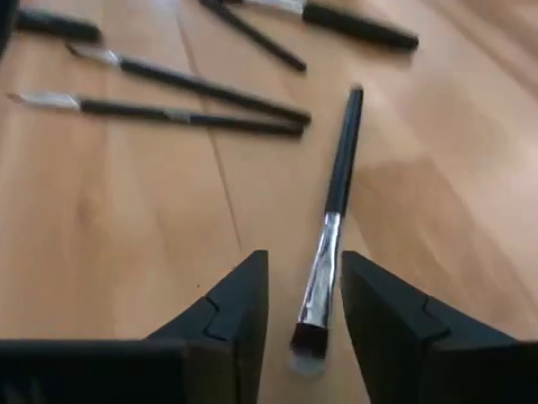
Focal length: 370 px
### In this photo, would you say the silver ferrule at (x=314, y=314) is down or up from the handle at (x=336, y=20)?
down

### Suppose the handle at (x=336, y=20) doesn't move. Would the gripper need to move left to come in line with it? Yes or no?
no

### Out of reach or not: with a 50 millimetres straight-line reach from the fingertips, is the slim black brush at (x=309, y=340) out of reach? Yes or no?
no

